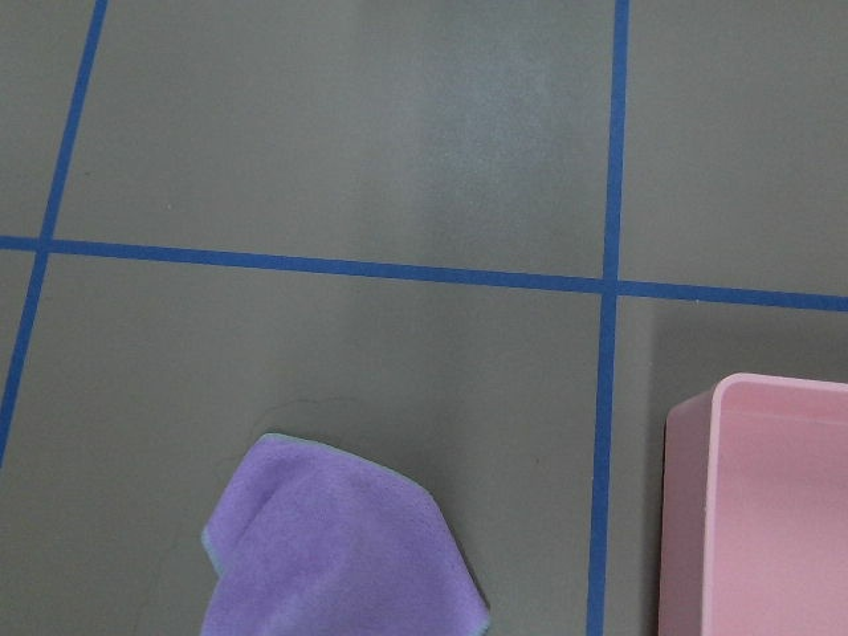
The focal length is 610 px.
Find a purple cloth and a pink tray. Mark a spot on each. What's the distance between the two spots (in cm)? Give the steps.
Purple cloth: pixel (338, 557), depth ≈ 33.4 cm
Pink tray: pixel (763, 512), depth ≈ 36.9 cm
Gap in the image plane ≈ 25.2 cm
Depth gap = 36.9 − 33.4 = 3.5 cm
Total distance = √(gap in the image plane² + depth gap²) = √(25.2² + 3.5²) = 25.4 cm
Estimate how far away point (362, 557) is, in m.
0.34
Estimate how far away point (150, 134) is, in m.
0.45
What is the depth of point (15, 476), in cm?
40.9
